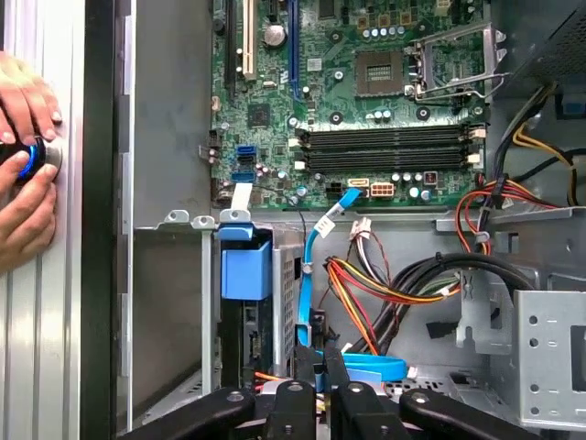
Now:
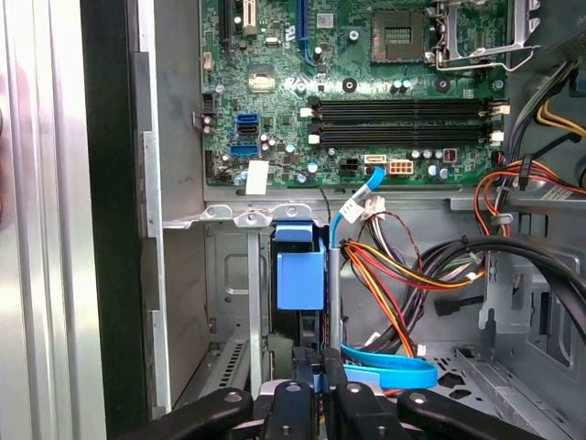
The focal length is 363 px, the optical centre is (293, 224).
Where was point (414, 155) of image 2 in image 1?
[394, 178]
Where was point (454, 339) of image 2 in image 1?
[449, 364]
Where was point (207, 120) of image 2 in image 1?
[212, 152]
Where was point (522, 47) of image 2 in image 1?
[492, 75]
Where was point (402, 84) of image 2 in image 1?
[382, 115]
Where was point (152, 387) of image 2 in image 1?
[118, 358]
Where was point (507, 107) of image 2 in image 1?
[483, 131]
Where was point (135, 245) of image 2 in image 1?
[109, 240]
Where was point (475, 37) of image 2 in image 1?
[453, 69]
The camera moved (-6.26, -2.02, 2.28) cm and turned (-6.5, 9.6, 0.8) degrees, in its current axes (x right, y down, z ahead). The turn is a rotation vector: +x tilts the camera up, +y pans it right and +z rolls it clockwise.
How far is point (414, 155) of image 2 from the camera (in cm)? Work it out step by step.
Match in image 1: (394, 178)
Lens distortion: small
Without the rotation = (394, 178) rotated by (6.5, -9.6, -0.8) degrees = (331, 136)
Parallax in x = 331 − 414 = -83 px
Pixels from centre = 331 − 293 = 38 px
Depth = (focal length × move right − pixels from centre × move ahead) / parallax = (363 × (-6.26) − 38 × 2.28) / (-83) = (-2272.38 − 86.64) / (-83) = -2359.02 / (-83) = 28.4 cm
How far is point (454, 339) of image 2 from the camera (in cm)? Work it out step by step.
Match in image 1: (449, 364)
Lens distortion: small
Without the rotation = (449, 364) rotated by (6.5, -9.6, -0.8) degrees = (379, 311)
Parallax in x = 379 − 454 = -75 px
Pixels from centre = 379 − 293 = 86 px
Depth = (focal length × move right − pixels from centre × move ahead) / parallax = (363 × (-6.26) − 86 × 2.28) / (-75) = (-2272.38 − 196.08) / (-75) = -2468.46 / (-75) = 32.9 cm
